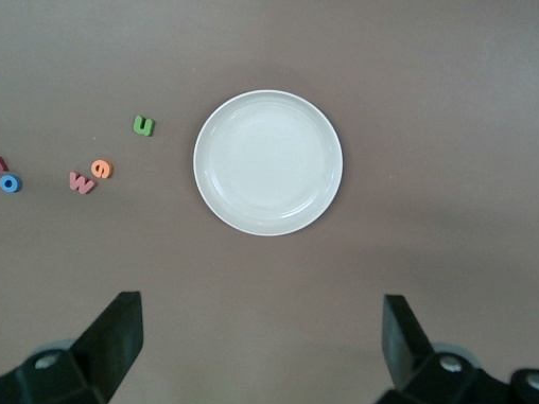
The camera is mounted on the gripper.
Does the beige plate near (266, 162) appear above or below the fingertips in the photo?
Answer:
Above
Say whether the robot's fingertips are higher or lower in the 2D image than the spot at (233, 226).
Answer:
Lower
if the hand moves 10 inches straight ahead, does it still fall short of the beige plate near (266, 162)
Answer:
Yes
